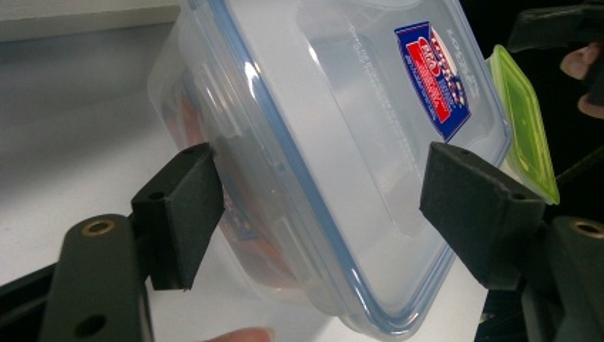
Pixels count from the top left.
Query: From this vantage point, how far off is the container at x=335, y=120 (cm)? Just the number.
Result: 8.6
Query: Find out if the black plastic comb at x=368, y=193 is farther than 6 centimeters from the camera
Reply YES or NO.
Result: not visible
